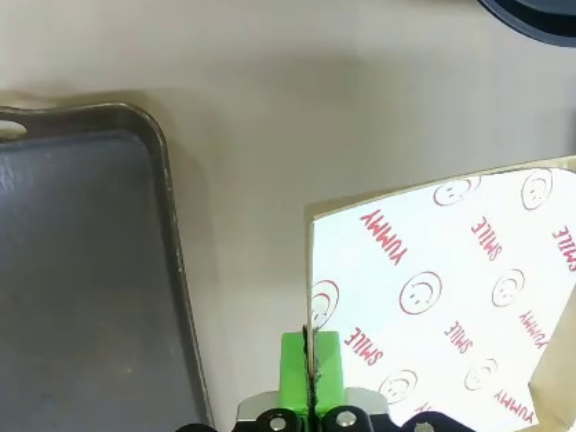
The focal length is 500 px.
- quick q: the point at 295,242 under 180 millimetres from the cam?
A) No
B) Yes
- A) No
- quick q: the point at 132,417 under 200 millimetres from the cam?
A) Yes
B) No
- B) No
- quick q: the point at 152,287 under 900 millimetres from the cam?
A) Yes
B) No
- A) Yes
- quick q: the point at 134,330 under 580 millimetres from the cam?
A) Yes
B) No
- A) Yes
- quick q: the point at 444,116 under 500 millimetres from the cam?
A) No
B) Yes
- B) Yes
- quick q: the point at 342,76 under 410 millimetres from the cam?
A) Yes
B) No
- A) Yes
- How far into the scene is the point at 18,278, counting from the camera?
A) 246 millimetres
B) 344 millimetres
- B) 344 millimetres
